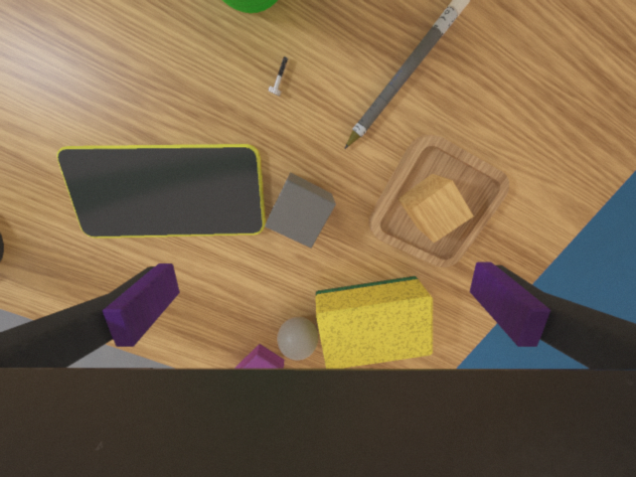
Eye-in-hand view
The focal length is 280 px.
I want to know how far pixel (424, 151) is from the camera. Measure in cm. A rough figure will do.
Depth: 23 cm.
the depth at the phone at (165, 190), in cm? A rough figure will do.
23 cm.
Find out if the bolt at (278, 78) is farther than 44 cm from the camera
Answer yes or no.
no
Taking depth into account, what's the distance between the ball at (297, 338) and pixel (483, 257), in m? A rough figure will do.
It's about 0.19 m.
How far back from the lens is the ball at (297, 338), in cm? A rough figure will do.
25 cm, roughly.
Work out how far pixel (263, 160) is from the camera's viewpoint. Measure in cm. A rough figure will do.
23 cm.
